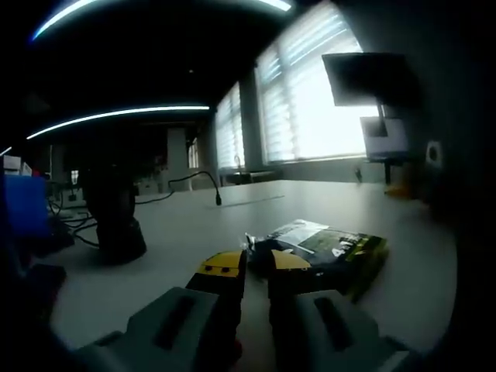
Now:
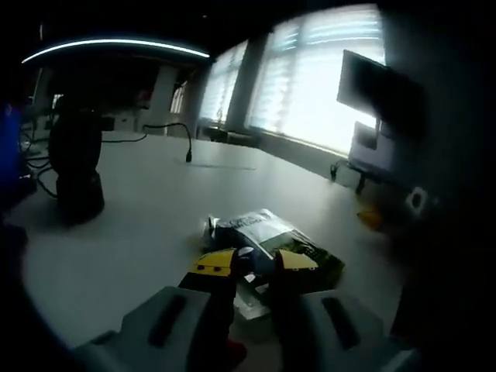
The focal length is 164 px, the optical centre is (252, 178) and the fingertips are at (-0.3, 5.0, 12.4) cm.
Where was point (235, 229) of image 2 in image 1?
[273, 239]
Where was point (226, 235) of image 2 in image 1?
[267, 245]
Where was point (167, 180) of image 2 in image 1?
[202, 221]
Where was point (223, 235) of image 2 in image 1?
[265, 247]
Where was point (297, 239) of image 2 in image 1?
[333, 232]
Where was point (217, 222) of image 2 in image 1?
[255, 239]
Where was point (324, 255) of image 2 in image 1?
[362, 238]
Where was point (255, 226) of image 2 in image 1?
[291, 233]
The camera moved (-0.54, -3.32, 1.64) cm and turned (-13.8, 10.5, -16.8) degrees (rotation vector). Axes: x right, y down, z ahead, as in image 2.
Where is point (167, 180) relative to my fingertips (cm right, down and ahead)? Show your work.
In image 1: (202, 221)
Lens distortion: too large to triangulate
Estimated depth ≈ 31.6 cm
Right of the camera ≈ -18.2 cm
Down from the camera ≈ 0.3 cm
From the fingertips = (right, down, depth) - fingertips = (-18.2, 0.3, 31.6) - (-0.3, 5.0, 12.4) = (-17.9, -4.7, 19.2) cm
Between the fingers? no
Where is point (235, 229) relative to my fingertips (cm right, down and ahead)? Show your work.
In image 1: (273, 239)
Lens distortion: too large to triangulate
Estimated depth ≈ 19.6 cm
Right of the camera ≈ -2.2 cm
Down from the camera ≈ 6.2 cm
From the fingertips = (right, down, depth) - fingertips = (-2.2, 6.2, 19.6) - (-0.3, 5.0, 12.4) = (-1.9, 1.2, 7.2) cm
Between the fingers? no
